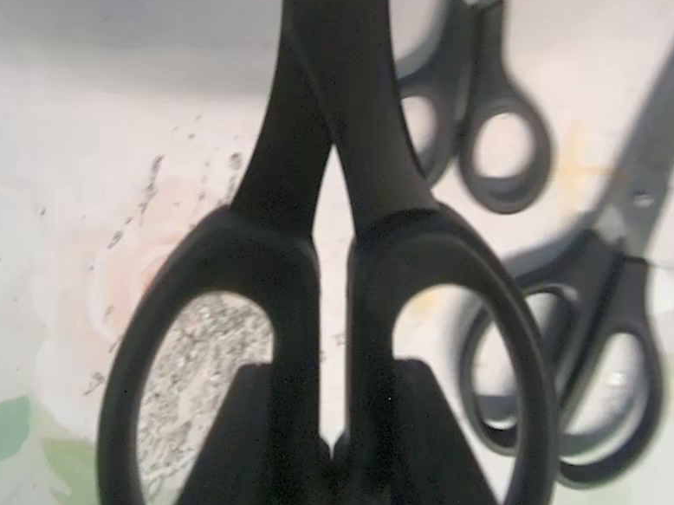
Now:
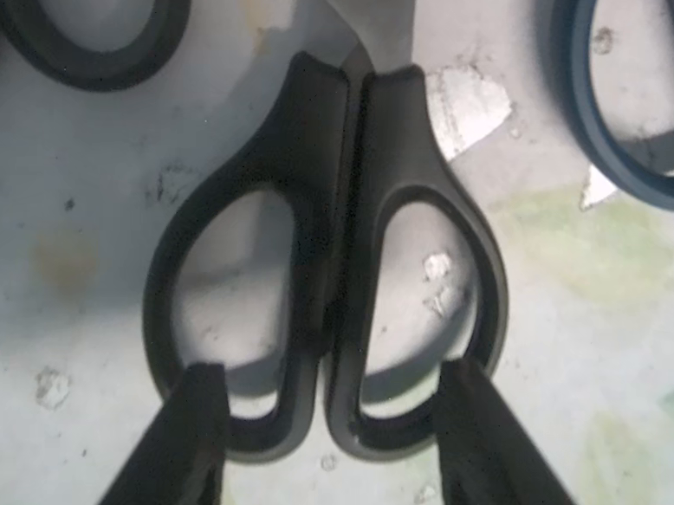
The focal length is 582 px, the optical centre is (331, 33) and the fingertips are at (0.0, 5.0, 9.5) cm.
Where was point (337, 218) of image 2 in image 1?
[583, 325]
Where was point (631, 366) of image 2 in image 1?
out of view
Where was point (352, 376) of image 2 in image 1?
[566, 422]
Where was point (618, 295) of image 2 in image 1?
out of view
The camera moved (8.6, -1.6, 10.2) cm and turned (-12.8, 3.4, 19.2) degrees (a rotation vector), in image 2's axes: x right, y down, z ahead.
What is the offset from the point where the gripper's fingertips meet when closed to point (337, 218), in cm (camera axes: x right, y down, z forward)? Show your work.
Same point in image 1: (583, 325)
Lens distortion: small
Without the rotation = (583, 325) rotated by (12.8, -3.4, -19.2) degrees = (582, 91)
Disparity in x = 582 − 337 = 245 px
Pixels from centre = 582 − 331 = 251 px
Depth = (focal length × move right − pixels from centre × move ahead) ÷ disparity = (582 × 8.6 − 251 × 10.2) ÷ 245 = (5005.2 − 2560.2) ÷ 245 = 2445 ÷ 245 = 10.0 cm
Right of the camera ≈ 0.1 cm
Down from the camera ≈ 3.0 cm
Offset = (right, down, depth) − fingertips = (0.1, 3.0, 10.0) − (0.0, 5.0, 9.5) = (0.1, -2.0, 0.5) cm
Between the fingers? maybe
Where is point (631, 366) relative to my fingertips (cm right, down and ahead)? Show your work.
Same point in image 1: out of view, so can't triangulate
Estimated depth ≈ 12.5 cm
Right of the camera ≈ 6.5 cm
Down from the camera ≈ 6.7 cm
Offset = (right, down, depth) − fingertips = (6.5, 6.7, 12.5) − (0.0, 5.0, 9.5) = (6.5, 1.7, 3.0) cm
Between the fingers? no
